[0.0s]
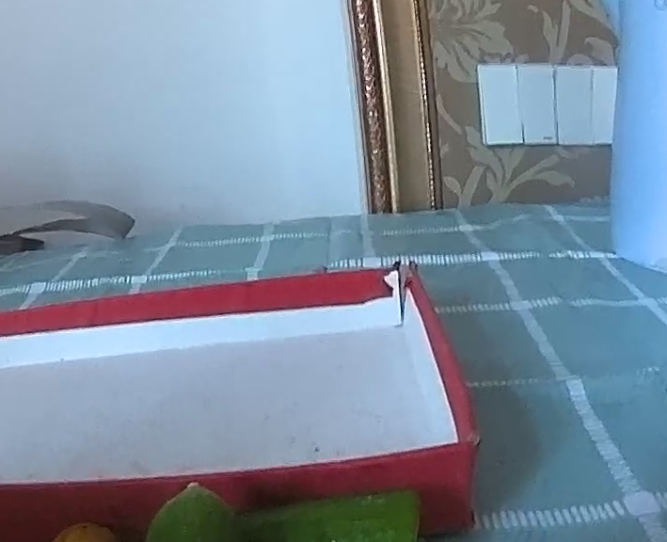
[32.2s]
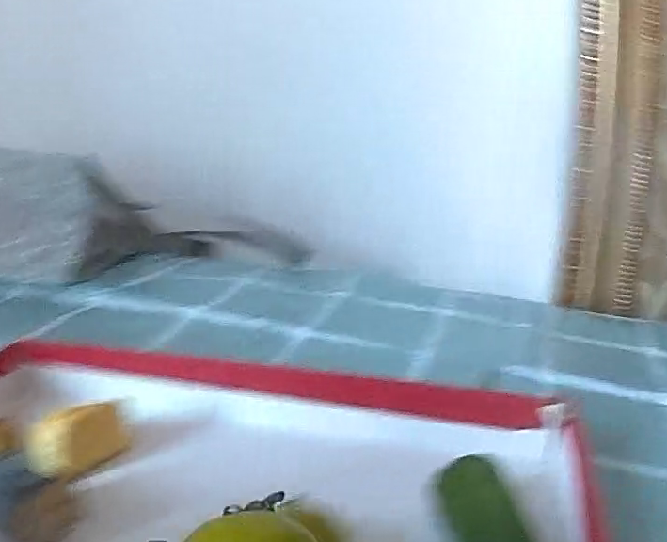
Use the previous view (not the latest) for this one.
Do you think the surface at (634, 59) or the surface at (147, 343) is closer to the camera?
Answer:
surface at (147, 343)
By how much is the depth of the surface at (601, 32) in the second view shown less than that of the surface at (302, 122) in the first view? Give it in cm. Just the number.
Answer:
22
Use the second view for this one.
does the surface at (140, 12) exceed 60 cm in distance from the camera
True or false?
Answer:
true
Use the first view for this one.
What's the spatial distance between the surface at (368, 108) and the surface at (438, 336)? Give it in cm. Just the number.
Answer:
49
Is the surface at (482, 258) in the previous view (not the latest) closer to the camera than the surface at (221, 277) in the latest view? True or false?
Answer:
true
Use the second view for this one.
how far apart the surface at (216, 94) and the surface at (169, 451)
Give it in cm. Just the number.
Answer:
60
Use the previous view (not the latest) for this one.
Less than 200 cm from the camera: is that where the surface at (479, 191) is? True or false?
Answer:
true
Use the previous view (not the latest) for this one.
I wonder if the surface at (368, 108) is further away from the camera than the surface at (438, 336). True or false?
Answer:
true
